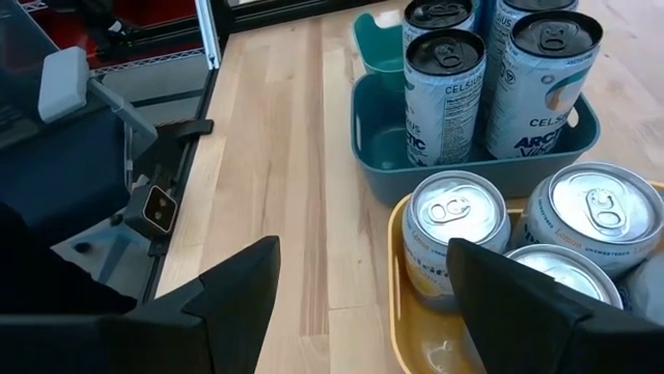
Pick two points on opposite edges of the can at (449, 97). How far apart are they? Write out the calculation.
True size ≈ 5.2 cm
Edge pixels: (406, 97), (478, 97)
Size in the image = 478 − 406 = 72 px
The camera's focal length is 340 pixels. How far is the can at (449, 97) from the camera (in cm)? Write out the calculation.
Depth = focal length × true size / size in the image = 340 × 5.2 / 72 = 24.6 cm
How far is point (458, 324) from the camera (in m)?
0.273
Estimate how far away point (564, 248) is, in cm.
17.4
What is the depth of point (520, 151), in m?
0.281
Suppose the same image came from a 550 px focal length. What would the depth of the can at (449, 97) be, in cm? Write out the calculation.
Depth = focal length × true size / size in the image = 550 × 5.2 / 72 = 39.7 cm
